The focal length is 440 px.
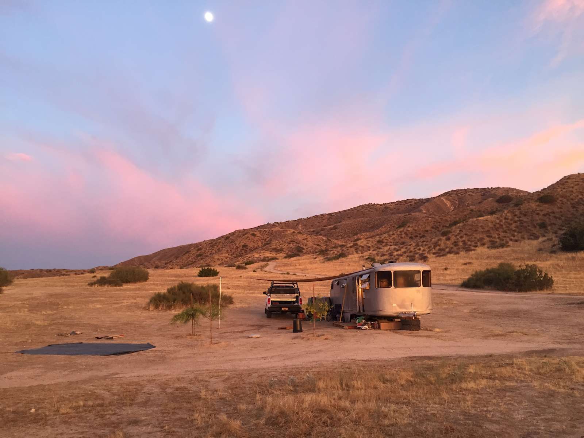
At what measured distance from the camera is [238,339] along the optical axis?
54.4 ft

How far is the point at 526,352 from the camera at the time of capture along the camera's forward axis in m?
13.2

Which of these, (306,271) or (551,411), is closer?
(551,411)

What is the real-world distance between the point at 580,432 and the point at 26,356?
13714 millimetres

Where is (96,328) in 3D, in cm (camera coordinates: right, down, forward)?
(-877, 491, 1950)

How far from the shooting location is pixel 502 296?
3095 centimetres

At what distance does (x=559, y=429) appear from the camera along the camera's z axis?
20.2ft

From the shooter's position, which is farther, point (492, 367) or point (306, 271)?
point (306, 271)

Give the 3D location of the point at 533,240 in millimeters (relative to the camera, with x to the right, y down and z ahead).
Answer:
(32411, 2911, 58344)

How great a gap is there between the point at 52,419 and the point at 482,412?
6.89 meters

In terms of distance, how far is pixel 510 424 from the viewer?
6.39 meters

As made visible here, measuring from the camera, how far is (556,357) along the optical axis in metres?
11.9

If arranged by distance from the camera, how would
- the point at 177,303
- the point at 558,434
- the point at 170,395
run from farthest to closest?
the point at 177,303, the point at 170,395, the point at 558,434

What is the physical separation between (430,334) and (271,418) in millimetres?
12014

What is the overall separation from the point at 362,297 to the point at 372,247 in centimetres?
5817

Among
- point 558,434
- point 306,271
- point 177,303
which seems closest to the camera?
point 558,434

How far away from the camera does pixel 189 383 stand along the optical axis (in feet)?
31.6

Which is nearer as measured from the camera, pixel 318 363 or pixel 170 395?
pixel 170 395

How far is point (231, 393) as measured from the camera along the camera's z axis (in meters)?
8.58

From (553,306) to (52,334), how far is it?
25811 mm

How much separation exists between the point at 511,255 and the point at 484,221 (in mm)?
18286

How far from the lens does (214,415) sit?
7055 millimetres

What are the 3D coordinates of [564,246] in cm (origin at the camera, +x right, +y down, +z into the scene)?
(3079, 307, 4912)
